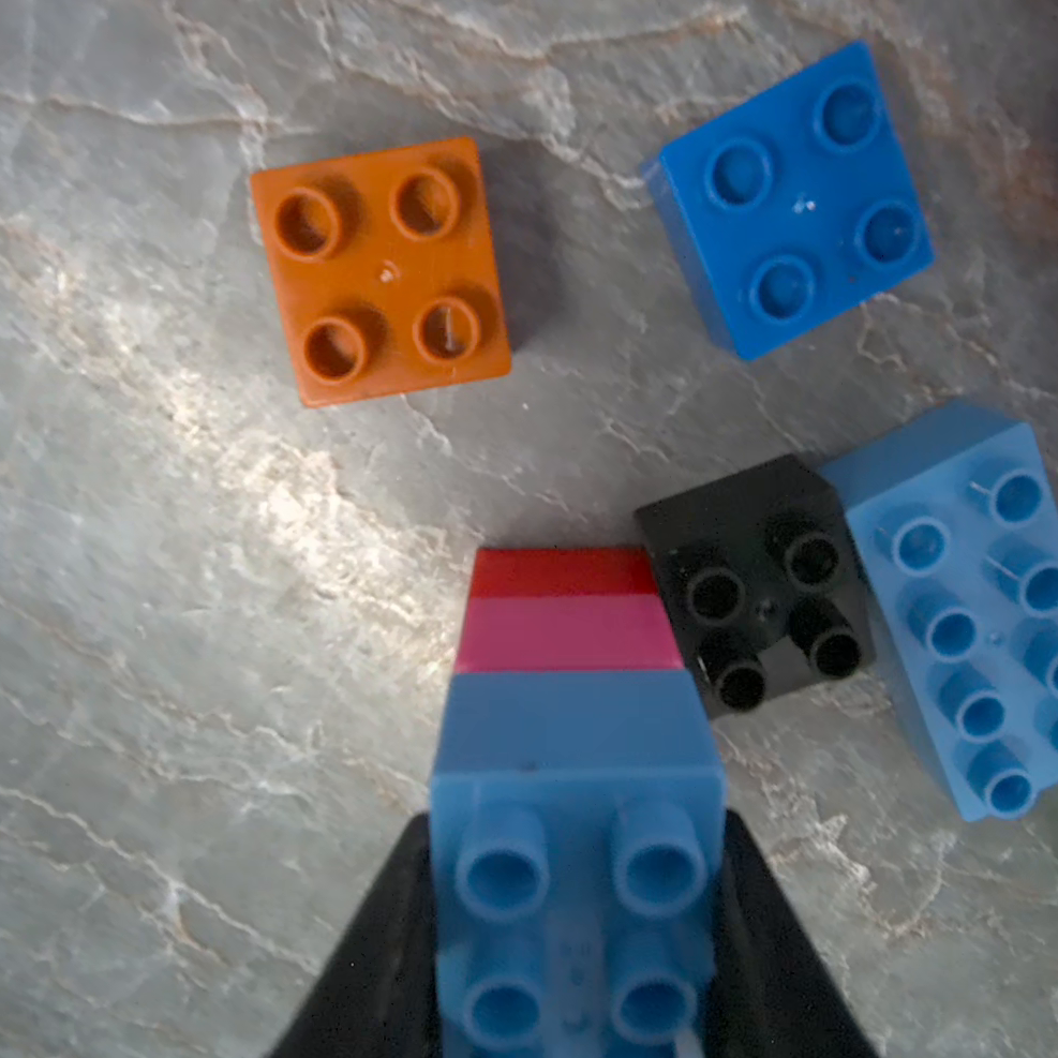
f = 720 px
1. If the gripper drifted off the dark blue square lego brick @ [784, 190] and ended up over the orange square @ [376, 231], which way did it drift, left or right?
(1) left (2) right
1
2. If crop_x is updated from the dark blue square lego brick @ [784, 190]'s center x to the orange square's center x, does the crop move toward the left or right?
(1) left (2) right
1
